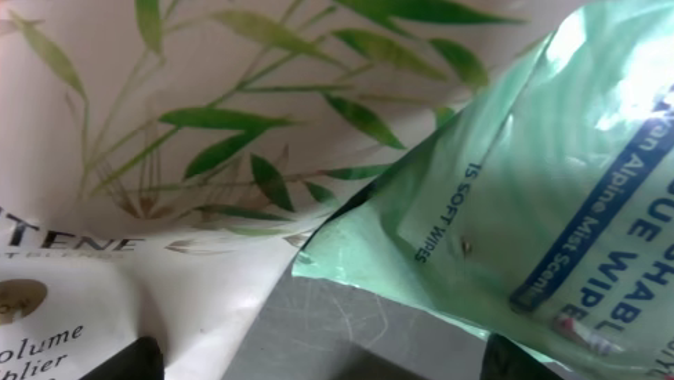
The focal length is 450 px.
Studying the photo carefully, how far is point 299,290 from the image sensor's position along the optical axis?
4.19 inches

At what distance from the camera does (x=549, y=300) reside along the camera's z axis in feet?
0.287

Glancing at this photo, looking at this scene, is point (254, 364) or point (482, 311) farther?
point (254, 364)

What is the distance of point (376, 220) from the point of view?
0.087m

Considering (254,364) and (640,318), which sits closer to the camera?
(640,318)

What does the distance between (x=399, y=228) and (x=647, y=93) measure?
0.045 m

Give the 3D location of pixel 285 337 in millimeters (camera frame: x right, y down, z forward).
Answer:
(-14, 38, 114)

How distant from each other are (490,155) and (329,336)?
0.198ft

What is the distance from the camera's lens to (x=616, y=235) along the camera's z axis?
81 mm

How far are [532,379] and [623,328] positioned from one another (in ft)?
0.083

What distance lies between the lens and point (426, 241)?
0.087 meters

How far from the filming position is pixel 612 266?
0.273 ft

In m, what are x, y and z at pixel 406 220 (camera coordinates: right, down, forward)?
(0.013, 0.006, 0.086)

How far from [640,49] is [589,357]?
0.188 feet

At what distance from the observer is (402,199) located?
0.085 meters

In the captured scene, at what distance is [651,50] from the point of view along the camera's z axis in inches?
2.82

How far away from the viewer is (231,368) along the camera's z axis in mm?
122

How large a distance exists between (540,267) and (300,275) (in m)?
0.048

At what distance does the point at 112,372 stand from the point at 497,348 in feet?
0.226

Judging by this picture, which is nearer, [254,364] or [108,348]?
[108,348]

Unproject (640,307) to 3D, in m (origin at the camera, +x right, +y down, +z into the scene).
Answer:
(0.056, 0.022, 0.084)
